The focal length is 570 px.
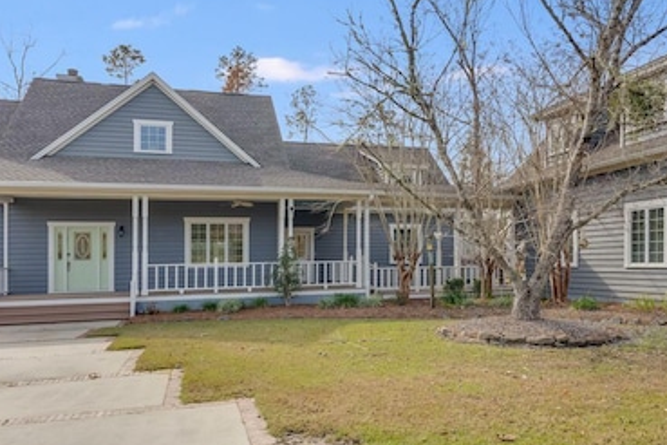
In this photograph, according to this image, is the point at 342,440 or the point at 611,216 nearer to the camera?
the point at 342,440

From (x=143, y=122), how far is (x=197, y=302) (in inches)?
239

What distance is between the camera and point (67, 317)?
13597 millimetres

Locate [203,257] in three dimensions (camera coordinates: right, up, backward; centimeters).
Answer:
(-383, -107, -1720)

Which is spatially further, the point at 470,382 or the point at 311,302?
the point at 311,302

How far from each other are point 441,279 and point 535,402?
11922mm

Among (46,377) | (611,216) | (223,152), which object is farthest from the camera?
(223,152)

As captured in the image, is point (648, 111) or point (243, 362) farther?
point (648, 111)

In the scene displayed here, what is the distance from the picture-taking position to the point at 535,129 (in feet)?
43.8

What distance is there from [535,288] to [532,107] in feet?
17.4

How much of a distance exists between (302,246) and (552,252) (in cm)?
1051

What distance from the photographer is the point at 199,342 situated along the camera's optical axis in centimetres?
960

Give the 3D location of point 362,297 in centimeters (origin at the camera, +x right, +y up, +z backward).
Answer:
(80, -203, -1522)

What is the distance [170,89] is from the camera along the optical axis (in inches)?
684

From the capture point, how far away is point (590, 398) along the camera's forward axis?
17.3ft

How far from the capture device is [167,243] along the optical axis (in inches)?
670

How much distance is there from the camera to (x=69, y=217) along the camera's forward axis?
16.6 m

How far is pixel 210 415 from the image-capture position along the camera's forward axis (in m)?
5.24

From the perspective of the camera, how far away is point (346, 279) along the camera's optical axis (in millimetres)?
16564

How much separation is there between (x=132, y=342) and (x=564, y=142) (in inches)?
377

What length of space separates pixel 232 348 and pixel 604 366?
541cm

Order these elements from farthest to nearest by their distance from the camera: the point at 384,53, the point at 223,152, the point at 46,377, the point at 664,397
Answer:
the point at 223,152 → the point at 384,53 → the point at 46,377 → the point at 664,397

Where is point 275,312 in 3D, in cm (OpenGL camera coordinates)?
(-139, -220, -1391)
